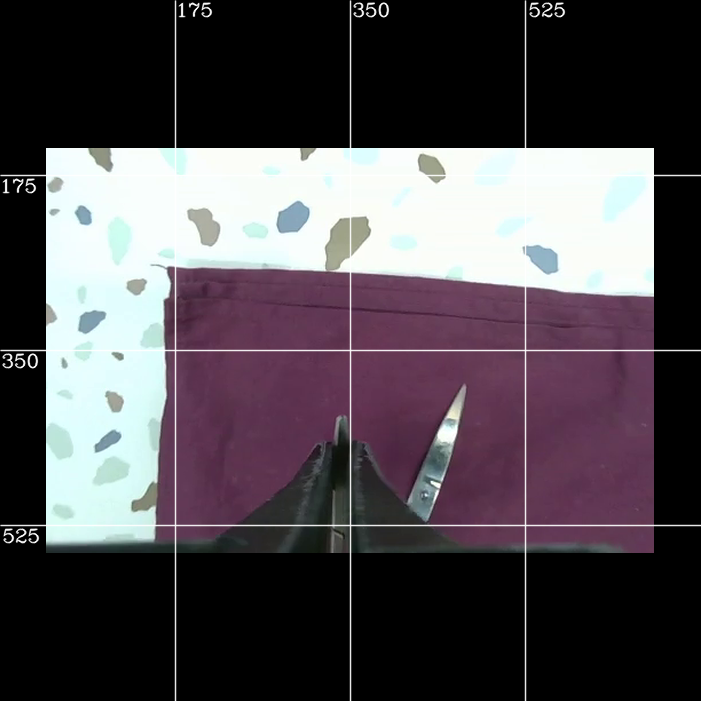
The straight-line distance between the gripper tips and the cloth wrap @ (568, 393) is 3.6 inches.
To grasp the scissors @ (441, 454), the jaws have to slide right.
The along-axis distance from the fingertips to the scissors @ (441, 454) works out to 0.7 inches.
